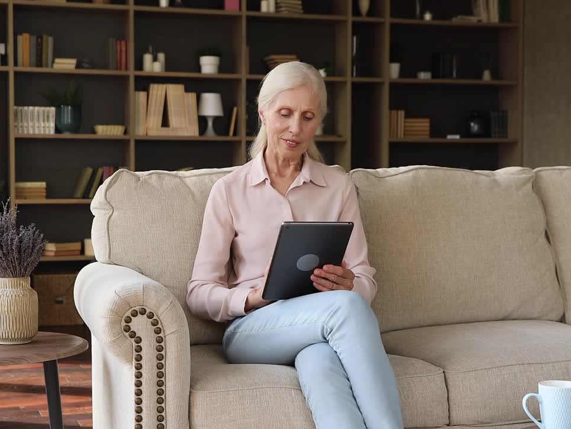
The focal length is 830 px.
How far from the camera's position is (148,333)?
1.85 m

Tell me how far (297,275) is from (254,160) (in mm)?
479

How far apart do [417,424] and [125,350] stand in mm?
736

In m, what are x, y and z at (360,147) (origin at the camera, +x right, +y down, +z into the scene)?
(0.55, -0.49, 6.07)

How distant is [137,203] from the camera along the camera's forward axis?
239 centimetres

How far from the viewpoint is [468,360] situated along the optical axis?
214cm

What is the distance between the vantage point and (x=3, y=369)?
4159 mm

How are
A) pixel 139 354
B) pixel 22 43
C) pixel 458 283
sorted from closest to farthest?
1. pixel 139 354
2. pixel 458 283
3. pixel 22 43

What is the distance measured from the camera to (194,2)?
5.74m

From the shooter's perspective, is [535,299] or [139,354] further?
[535,299]

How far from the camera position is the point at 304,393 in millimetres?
1889

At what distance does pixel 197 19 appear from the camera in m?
5.77

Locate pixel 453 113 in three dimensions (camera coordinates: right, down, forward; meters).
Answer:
(1.27, -0.76, 6.30)

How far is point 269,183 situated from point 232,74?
3.26 metres

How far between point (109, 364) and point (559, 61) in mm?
4531

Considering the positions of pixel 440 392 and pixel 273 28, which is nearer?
pixel 440 392

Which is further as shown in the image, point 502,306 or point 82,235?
point 82,235

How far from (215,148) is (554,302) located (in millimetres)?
3532

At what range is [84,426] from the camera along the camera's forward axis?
3.12 meters

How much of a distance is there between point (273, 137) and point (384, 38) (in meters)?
3.61

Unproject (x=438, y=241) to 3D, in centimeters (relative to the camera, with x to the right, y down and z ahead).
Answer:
(48, 8, 261)

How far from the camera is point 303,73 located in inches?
91.8

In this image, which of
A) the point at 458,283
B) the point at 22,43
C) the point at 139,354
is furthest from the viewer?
the point at 22,43
